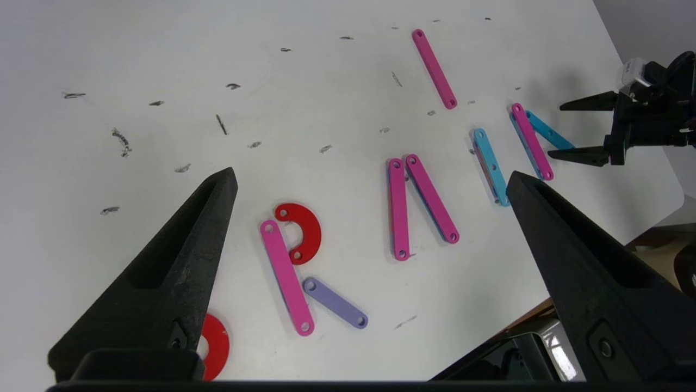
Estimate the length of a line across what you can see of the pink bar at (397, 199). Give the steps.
Real size: about 13.1 cm
Opposite edges: (395, 158), (401, 260)
Apparent size = sqrt((401 - 395)^2 + (260 - 158)^2) = 102 px
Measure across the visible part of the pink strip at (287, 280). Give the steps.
Real size: about 13.1 cm
Opposite edges: (266, 221), (307, 335)
Apparent size = sqrt((307 - 266)^2 + (335 - 221)^2) = 121 px
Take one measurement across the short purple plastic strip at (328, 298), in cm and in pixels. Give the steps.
Real size: about 9.0 cm
Opposite edges: (303, 281), (366, 325)
Apparent size = sqrt((366 - 303)^2 + (325 - 281)^2) = 77 px
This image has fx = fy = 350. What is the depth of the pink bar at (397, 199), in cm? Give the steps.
Distance from the camera = focal length * real size / apparent size = 350 * 13.1 / 102 = 45.0 cm
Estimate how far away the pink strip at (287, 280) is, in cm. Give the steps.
Distance from the camera = focal length * real size / apparent size = 350 * 13.1 / 121 = 37.9 cm
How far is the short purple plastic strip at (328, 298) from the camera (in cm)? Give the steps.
Distance from the camera = focal length * real size / apparent size = 350 * 9.0 / 77 = 40.9 cm
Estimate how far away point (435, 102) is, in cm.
50.9
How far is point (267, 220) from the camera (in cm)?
38.6
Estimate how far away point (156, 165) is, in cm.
37.0
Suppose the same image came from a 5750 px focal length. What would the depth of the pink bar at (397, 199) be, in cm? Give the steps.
Distance from the camera = focal length * real size / apparent size = 5750 * 13.1 / 102 = 738.5 cm
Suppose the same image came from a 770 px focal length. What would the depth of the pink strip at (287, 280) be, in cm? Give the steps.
Distance from the camera = focal length * real size / apparent size = 770 * 13.1 / 121 = 83.4 cm
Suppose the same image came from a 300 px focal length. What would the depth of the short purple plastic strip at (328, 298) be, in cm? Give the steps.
Distance from the camera = focal length * real size / apparent size = 300 * 9.0 / 77 = 35.1 cm
